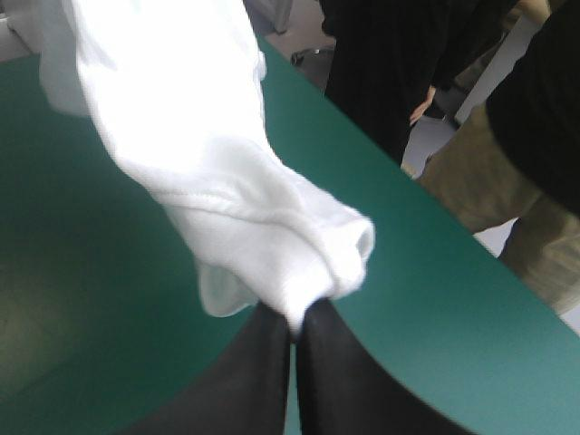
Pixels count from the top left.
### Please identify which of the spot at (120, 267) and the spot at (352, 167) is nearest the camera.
spot at (120, 267)

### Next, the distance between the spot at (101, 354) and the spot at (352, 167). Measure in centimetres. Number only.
45.6

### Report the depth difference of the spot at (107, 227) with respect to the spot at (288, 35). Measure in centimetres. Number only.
-165.4

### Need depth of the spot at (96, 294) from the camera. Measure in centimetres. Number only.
52.5

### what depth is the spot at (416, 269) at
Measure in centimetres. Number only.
65.0

